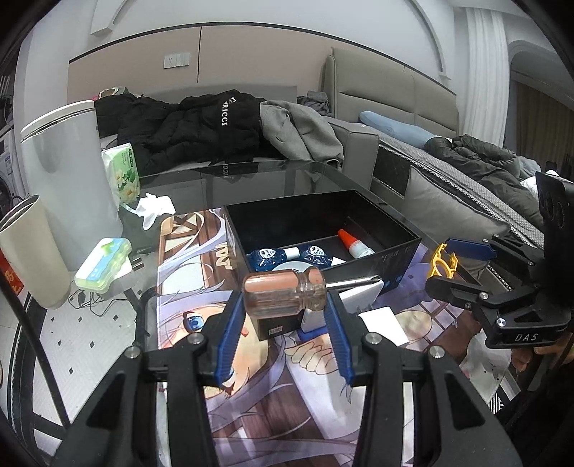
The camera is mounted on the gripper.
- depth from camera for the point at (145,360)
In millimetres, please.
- 62 mm
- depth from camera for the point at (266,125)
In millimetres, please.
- 806 mm
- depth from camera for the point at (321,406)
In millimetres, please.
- 132 mm
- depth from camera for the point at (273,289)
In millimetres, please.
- 113 mm
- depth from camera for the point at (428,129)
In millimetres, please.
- 1629 mm
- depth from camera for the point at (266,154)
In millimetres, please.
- 876 mm
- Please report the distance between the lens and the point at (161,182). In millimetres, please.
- 460 mm
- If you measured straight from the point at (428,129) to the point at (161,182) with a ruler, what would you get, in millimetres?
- 2265 mm
